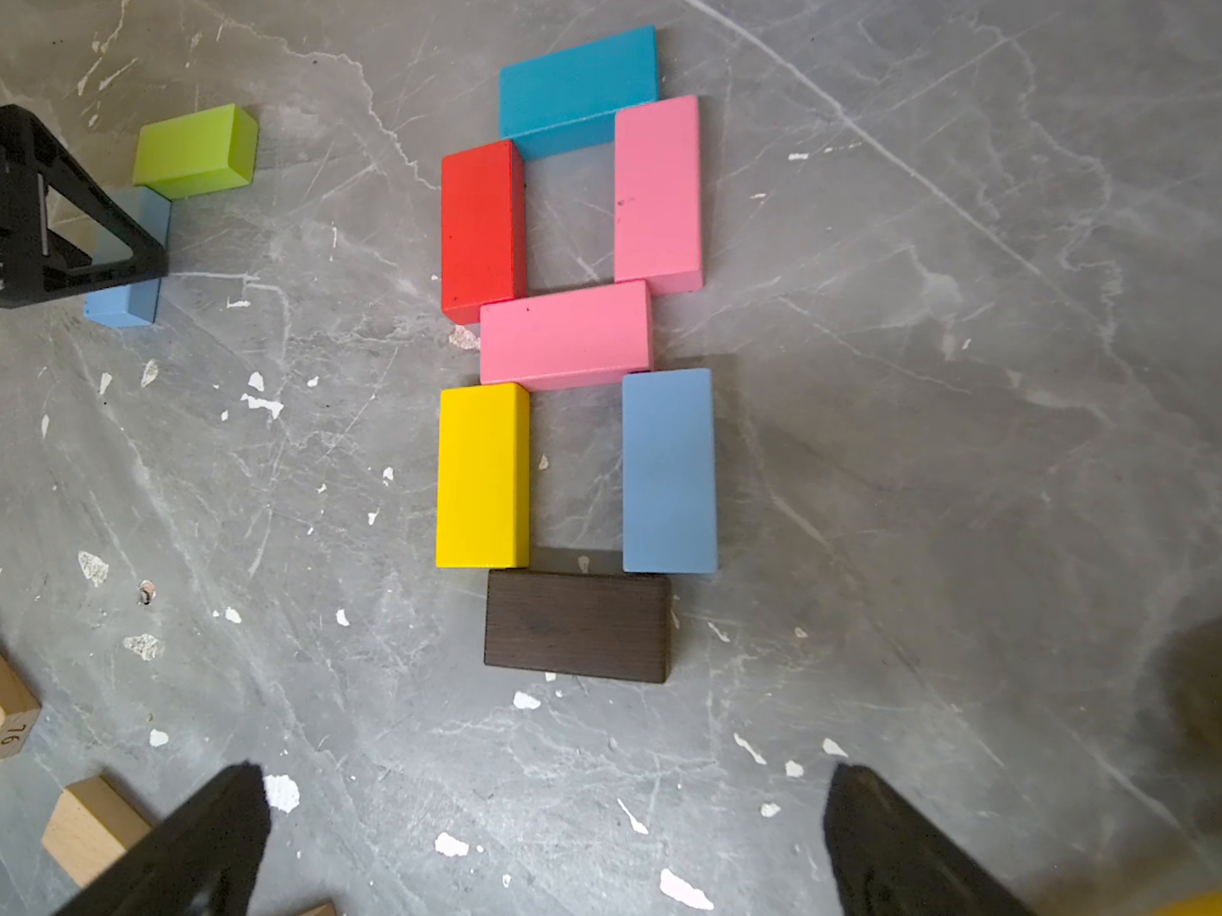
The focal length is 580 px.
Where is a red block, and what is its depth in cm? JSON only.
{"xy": [483, 177], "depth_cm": 21.8}
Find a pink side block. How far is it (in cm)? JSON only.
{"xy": [656, 133], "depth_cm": 20.0}
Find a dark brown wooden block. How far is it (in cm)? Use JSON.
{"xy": [564, 622], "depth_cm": 18.6}
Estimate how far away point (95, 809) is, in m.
0.24
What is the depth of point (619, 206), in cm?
20.1
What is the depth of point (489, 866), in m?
0.20
